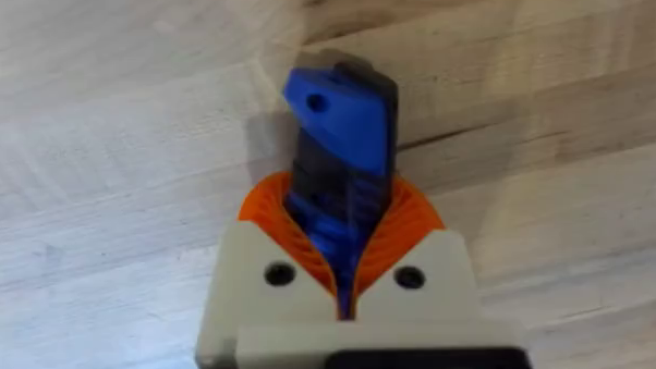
lens-to-point 424,94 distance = 19.3 cm.
point 635,165 z distance from camera = 22.7 cm.
camera range to point 366,64 = 18.3 cm.
point 107,71 range from camera = 17.5 cm.
point 96,1 camera range = 16.0 cm.
depth to point 624,329 = 30.8 cm.
distance from camera to point 286,143 = 20.0 cm.
